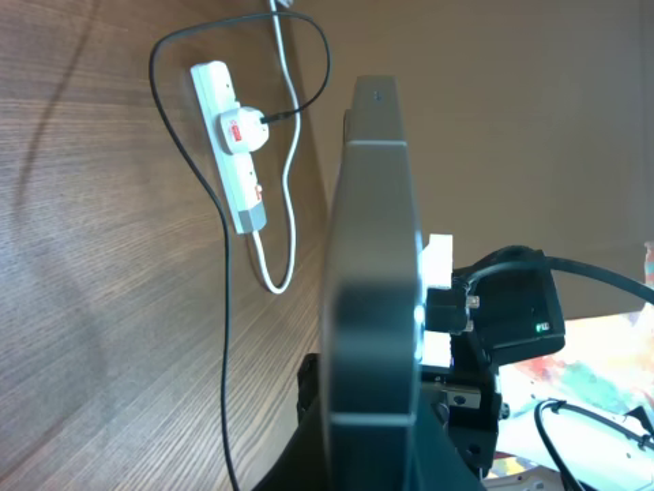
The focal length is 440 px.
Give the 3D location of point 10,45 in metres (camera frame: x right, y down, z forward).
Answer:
(-0.204, -0.130, 0.306)

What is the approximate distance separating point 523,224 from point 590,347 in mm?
1847

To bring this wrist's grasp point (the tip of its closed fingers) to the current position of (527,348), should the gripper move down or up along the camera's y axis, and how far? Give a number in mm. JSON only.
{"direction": "down", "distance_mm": 28}

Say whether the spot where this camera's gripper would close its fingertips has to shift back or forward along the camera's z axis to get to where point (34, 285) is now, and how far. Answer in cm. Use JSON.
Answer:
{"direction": "forward", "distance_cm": 20.5}

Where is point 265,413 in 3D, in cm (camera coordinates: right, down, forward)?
(-7.7, 21.4, 57.1)

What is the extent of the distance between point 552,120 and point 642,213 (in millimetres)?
266

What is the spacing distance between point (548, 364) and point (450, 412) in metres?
2.520

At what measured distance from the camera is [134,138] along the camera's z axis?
1.340ft

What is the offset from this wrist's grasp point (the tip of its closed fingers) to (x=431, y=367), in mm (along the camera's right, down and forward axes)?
(42, 24, 112)

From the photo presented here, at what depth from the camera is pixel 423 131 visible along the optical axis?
0.872 m

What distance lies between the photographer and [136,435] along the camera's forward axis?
364 millimetres

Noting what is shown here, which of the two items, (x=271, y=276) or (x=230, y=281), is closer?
(x=230, y=281)

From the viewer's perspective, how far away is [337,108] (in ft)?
2.989

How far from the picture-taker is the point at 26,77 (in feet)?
1.032

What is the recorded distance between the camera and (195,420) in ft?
1.436

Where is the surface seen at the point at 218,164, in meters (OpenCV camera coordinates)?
(-0.127, -0.096, 0.539)

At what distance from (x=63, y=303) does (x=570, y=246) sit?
88.1cm

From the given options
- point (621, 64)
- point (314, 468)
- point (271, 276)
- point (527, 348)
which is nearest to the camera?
point (314, 468)

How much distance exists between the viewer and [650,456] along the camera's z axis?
0.334 metres

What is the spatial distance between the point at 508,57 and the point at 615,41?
190 millimetres

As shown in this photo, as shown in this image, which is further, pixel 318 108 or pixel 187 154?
pixel 318 108

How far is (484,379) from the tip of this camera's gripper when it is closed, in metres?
0.132

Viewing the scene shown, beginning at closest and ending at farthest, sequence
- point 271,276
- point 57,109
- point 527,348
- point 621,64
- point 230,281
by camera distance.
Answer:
point 527,348 → point 57,109 → point 230,281 → point 271,276 → point 621,64

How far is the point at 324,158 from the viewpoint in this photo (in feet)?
3.097

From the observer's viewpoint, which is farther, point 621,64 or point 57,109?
point 621,64

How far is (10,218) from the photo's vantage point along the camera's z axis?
290mm

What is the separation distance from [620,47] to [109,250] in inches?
34.90
